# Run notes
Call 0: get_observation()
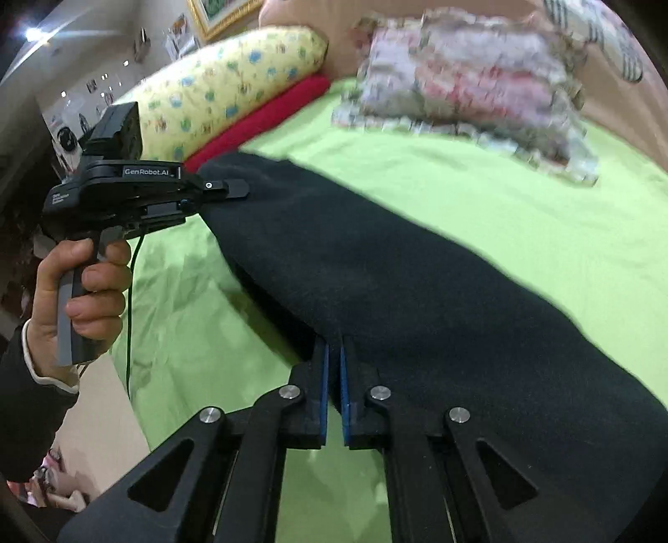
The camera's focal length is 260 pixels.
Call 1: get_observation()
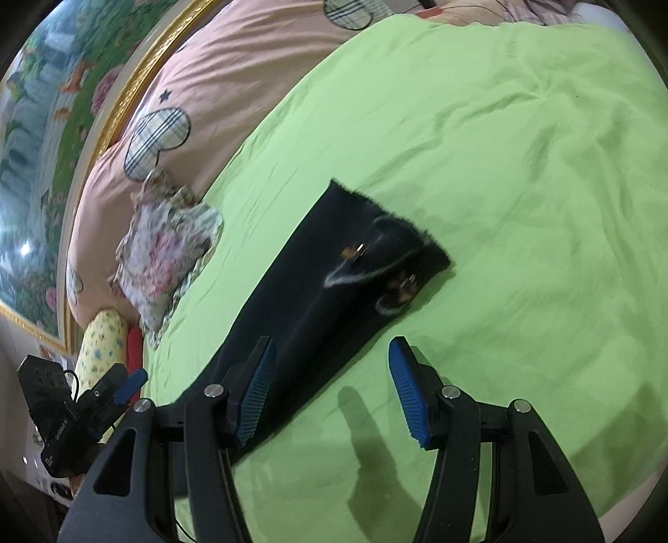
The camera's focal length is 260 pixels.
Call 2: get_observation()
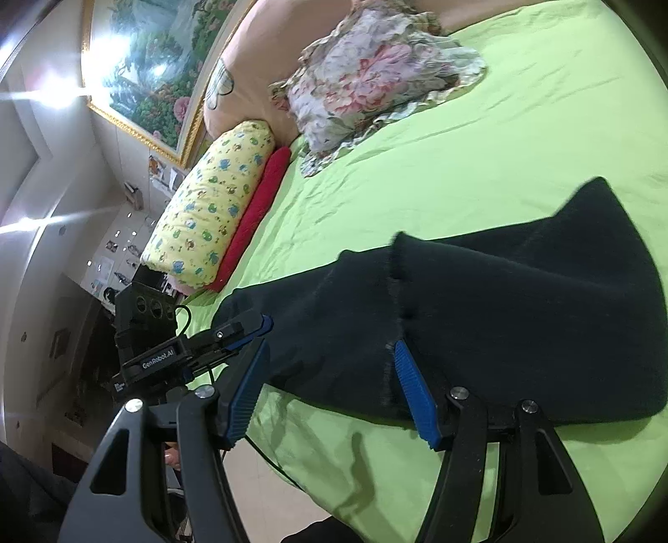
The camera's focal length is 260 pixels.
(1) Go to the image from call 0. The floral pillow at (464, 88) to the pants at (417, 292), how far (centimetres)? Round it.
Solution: 33
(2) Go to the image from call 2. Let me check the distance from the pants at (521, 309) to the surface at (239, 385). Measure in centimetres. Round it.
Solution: 14
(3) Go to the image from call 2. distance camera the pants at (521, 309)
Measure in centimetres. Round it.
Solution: 11
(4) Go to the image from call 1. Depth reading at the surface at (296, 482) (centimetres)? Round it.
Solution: 13
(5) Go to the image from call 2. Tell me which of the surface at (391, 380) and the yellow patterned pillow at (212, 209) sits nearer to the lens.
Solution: surface at (391, 380)
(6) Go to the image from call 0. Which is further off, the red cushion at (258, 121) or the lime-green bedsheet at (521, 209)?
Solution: red cushion
